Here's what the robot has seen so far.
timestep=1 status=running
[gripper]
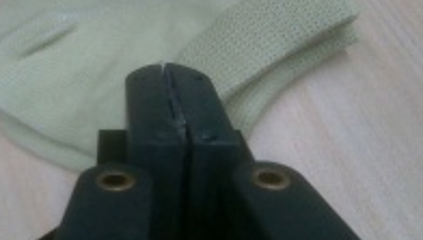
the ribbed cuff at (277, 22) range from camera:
13.1 cm
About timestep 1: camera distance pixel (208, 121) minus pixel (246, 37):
-5.5 cm
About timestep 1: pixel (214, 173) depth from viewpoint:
6.8 cm
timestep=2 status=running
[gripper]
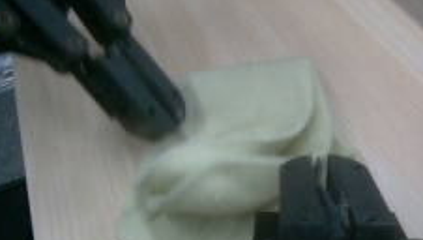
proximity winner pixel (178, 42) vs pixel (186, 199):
Pixel (186, 199)
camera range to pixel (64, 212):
18.9 cm
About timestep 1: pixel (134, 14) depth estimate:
13.5 cm
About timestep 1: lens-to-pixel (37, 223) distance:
11.0 cm
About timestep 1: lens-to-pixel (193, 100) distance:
8.2 cm
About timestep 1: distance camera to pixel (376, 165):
12.8 cm
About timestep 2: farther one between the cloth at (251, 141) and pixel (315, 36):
Pixel (315, 36)
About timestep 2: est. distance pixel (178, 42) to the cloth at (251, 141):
11.3 cm
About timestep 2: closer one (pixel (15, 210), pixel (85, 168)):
Pixel (85, 168)
